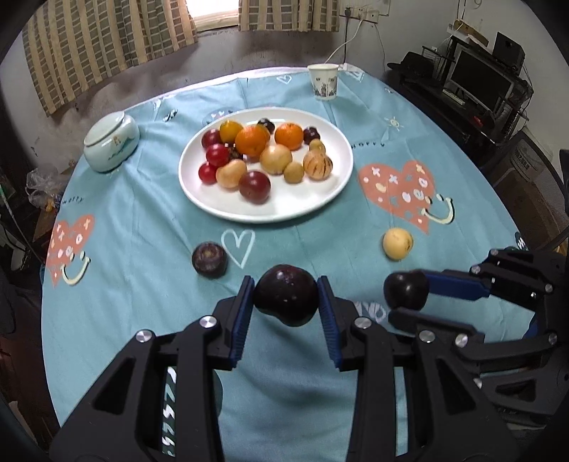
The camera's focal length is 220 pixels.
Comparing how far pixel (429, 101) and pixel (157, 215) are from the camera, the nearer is pixel (157, 215).
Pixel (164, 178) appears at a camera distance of 31 centimetres.
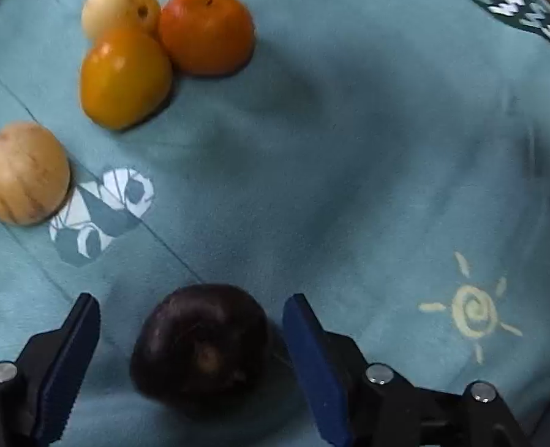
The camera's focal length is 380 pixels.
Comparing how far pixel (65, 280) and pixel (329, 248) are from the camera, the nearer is pixel (65, 280).
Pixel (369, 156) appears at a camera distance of 17 centimetres.
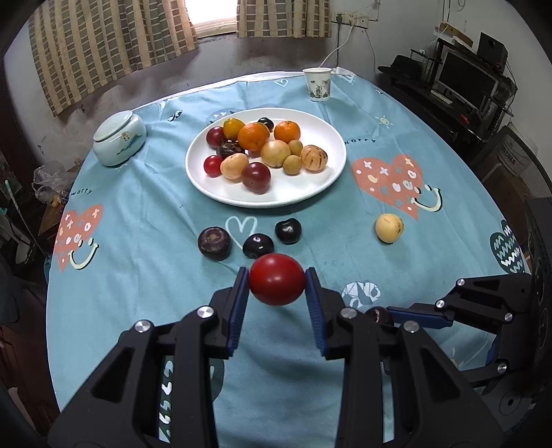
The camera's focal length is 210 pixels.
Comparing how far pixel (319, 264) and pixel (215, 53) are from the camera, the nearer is pixel (319, 264).
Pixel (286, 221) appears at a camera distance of 25 centimetres.
